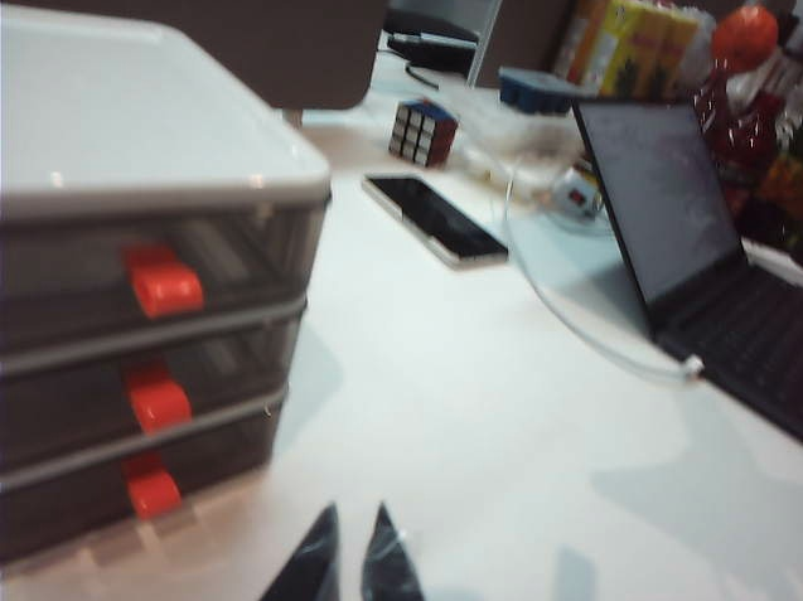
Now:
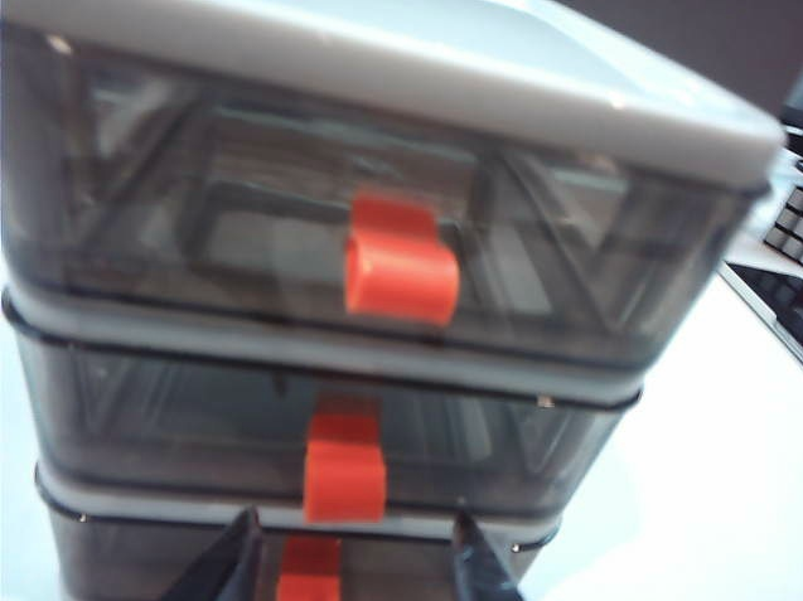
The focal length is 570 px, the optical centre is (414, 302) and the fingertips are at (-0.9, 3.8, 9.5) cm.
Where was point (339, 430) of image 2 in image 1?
[145, 381]
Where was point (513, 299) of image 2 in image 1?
[228, 274]
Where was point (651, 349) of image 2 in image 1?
[305, 279]
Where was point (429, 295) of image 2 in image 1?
[188, 294]
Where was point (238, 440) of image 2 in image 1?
[84, 409]
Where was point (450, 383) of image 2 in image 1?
[206, 334]
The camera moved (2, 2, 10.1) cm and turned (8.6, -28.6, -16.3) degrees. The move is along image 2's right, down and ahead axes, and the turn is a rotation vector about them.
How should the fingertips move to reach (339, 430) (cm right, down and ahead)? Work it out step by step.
Same point in image 1: (145, 381)
Lens distortion: too large to triangulate
Depth ~ 12.5 cm
Right of the camera = (x - centre x) * depth / focal length = (339 - 414) * 12.5 / 570 = -1.6 cm
Down from the camera = (y - centre y) * depth / focal length = (430 - 302) * 12.5 / 570 = 2.8 cm
From the fingertips = (right, down, depth) - fingertips = (-1.6, 2.8, 12.5) - (-0.9, 3.8, 9.5) = (-0.7, -1.0, 3.0) cm
Would closing now pinch that exact spot? no
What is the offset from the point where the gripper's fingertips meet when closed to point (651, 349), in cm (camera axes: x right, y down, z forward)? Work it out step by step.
Same point in image 1: (305, 279)
Lens distortion: too large to triangulate
Depth ~ 12.3 cm
Right of the camera = (x - centre x) * depth / focal length = (651 - 414) * 12.3 / 570 = 5.1 cm
Down from the camera = (y - centre y) * depth / focal length = (349 - 302) * 12.3 / 570 = 1.0 cm
From the fingertips = (right, down, depth) - fingertips = (5.1, 1.0, 12.3) - (-0.9, 3.8, 9.5) = (6.0, -2.8, 2.8) cm
Would closing now pinch that exact spot? no
